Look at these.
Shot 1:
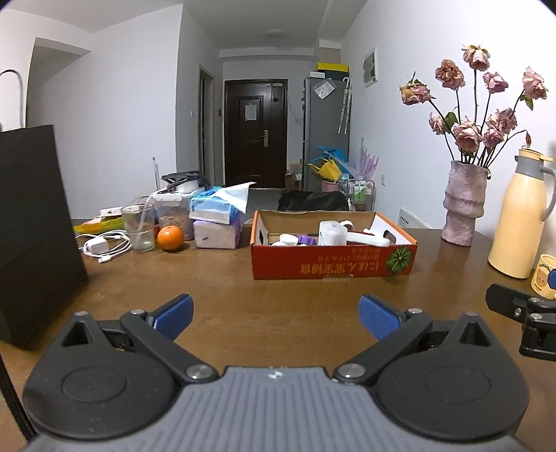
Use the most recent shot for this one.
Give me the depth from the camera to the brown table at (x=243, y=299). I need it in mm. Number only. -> 413
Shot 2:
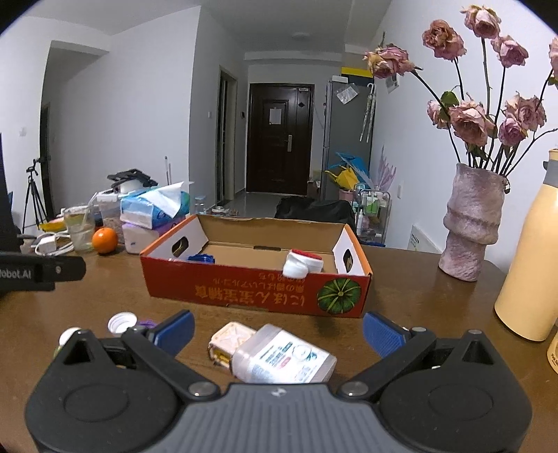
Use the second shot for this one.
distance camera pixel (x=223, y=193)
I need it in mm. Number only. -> 3873
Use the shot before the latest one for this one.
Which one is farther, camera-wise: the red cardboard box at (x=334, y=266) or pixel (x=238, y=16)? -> pixel (x=238, y=16)
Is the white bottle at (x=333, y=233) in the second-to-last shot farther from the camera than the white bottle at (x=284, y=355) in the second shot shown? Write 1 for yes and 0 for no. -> 1
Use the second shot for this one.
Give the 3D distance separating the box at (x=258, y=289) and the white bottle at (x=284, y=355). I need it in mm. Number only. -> 125
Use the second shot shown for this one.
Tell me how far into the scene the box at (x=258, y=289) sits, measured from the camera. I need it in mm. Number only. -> 336
